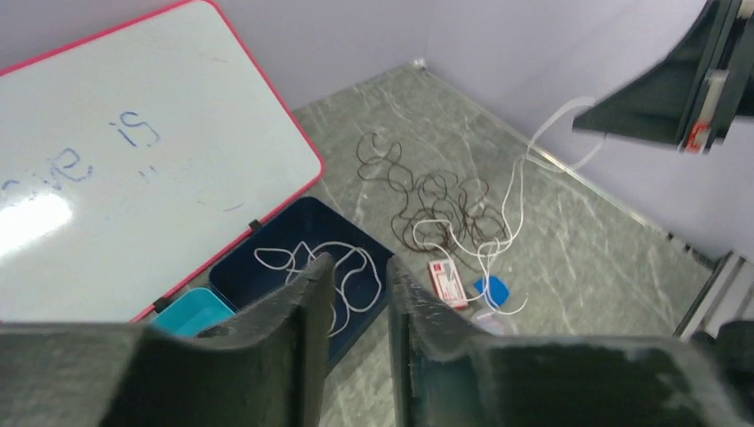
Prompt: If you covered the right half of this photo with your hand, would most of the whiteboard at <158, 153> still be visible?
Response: yes

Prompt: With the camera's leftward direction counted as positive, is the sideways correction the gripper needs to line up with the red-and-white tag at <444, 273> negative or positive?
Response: negative

